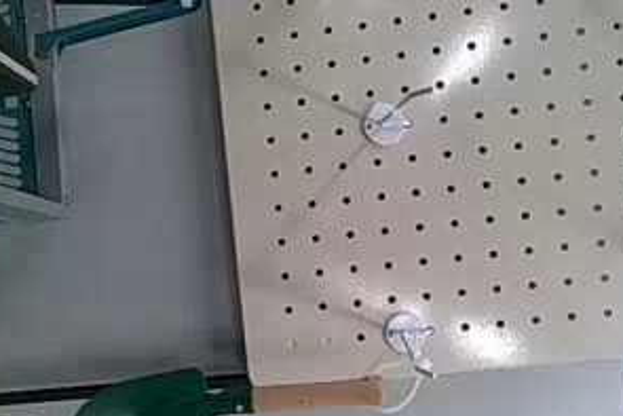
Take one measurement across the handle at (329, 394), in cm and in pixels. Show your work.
Real size ≈ 8.2 cm
Endpoints: (253, 399), (380, 391)
Size in pixels = sqrt((380 - 253)^2 + (399 - 391)^2) = 127 px
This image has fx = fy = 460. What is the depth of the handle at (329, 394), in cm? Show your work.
Depth = focal length * real size / size in pixels = 460 * 8.2 / 127 = 29.7 cm
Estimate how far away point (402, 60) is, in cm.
38.1
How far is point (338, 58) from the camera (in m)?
0.384
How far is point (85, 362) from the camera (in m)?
0.434
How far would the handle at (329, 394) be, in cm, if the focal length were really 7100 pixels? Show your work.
Depth = focal length * real size / size in pixels = 7100 * 8.2 / 127 = 458.4 cm
